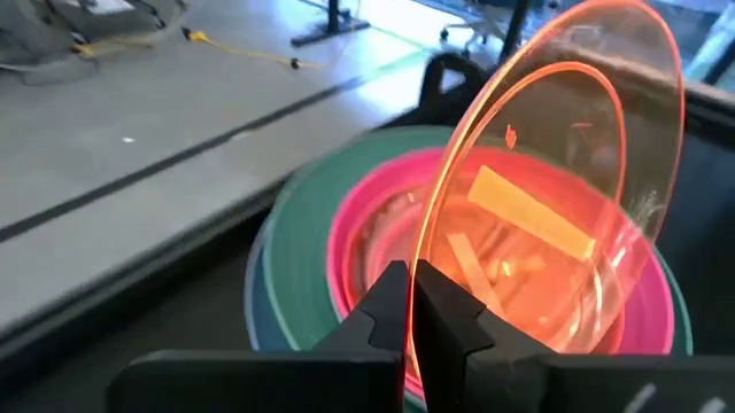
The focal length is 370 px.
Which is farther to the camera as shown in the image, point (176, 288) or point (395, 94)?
point (395, 94)

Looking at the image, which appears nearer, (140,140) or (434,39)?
(140,140)

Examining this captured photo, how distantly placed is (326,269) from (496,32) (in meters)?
2.819

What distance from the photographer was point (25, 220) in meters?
1.283

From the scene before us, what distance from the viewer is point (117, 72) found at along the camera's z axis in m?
2.041

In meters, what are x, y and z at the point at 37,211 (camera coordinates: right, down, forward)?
(-1.196, 0.005, 1.318)

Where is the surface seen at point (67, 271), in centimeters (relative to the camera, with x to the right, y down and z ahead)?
(-96.3, 19.4, 116.6)

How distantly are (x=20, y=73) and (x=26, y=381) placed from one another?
257.8cm

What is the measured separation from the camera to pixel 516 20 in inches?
74.00

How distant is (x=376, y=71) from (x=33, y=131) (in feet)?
5.729

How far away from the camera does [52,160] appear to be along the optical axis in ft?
4.963

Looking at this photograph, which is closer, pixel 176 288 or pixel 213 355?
pixel 213 355

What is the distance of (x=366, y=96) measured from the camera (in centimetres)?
208.9

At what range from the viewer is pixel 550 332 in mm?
168

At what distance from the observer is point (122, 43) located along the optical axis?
2295 mm

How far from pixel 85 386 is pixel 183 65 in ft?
7.781

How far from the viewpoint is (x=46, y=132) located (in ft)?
5.339
